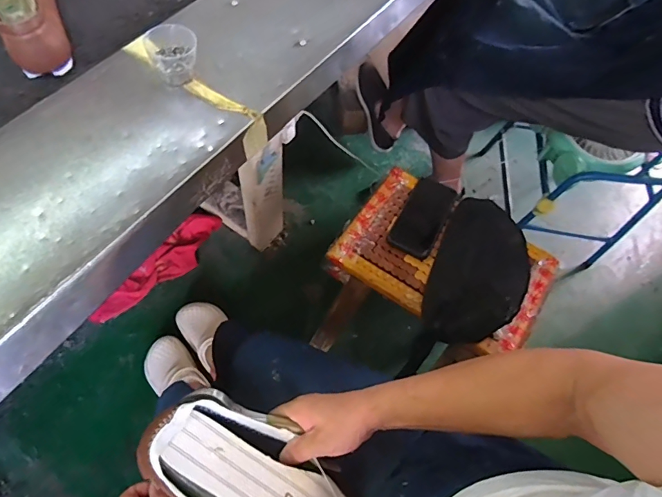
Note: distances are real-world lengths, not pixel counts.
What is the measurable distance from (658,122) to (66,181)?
38.70 inches

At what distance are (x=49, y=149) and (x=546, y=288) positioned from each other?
78.4 cm

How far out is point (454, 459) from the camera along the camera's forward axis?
19.37 inches

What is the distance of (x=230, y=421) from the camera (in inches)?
17.52

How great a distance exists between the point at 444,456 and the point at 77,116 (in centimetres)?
60.2

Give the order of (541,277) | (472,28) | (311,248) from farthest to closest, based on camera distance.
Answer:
1. (311,248)
2. (472,28)
3. (541,277)

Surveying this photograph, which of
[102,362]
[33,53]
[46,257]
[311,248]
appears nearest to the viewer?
[46,257]

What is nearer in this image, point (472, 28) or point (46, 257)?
point (46, 257)

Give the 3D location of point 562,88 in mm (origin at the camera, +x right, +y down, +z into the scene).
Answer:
(437, -301, 841)

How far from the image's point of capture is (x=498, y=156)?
1472 millimetres

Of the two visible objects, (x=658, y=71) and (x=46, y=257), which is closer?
(x=46, y=257)

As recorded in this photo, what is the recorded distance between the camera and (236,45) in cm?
62.5

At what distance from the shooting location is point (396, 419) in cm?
45.3

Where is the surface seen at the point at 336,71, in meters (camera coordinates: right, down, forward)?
(0.008, -0.274, 0.680)

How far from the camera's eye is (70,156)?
0.504 m

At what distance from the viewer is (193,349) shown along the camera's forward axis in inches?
41.44

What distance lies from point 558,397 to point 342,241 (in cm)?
44.0

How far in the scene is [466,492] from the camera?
15.22 inches

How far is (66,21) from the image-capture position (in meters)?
0.665

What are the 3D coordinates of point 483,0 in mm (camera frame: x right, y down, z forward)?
(332, -539, 969)

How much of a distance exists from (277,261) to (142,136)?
769 millimetres

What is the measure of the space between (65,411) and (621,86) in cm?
135.9

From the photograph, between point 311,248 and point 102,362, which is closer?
point 102,362
